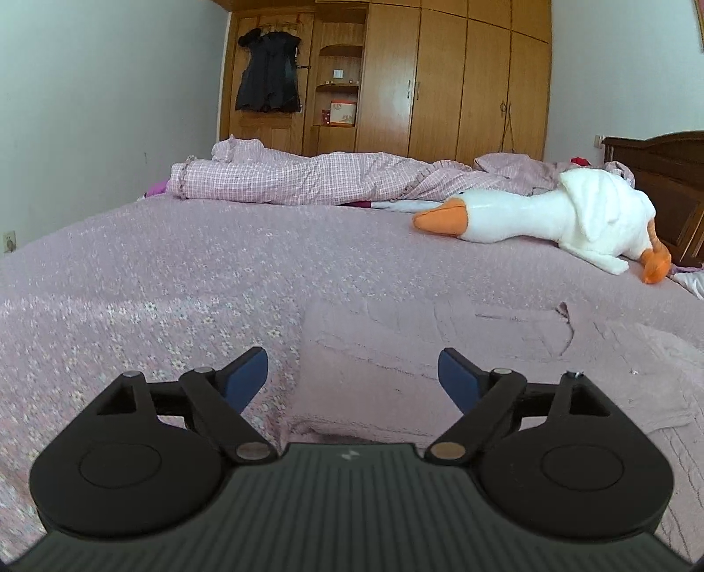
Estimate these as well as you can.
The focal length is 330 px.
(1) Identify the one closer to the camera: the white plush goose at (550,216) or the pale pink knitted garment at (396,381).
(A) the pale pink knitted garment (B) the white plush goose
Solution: (A) the pale pink knitted garment
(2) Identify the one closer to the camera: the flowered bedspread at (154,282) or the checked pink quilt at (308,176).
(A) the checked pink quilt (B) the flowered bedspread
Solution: (B) the flowered bedspread
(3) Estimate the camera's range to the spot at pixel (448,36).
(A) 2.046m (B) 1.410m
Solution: (A) 2.046m
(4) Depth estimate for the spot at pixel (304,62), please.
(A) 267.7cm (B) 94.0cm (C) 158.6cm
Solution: (A) 267.7cm
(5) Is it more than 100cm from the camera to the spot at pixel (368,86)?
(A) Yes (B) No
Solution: (A) Yes
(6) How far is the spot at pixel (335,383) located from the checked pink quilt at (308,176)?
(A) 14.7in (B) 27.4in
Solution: (B) 27.4in
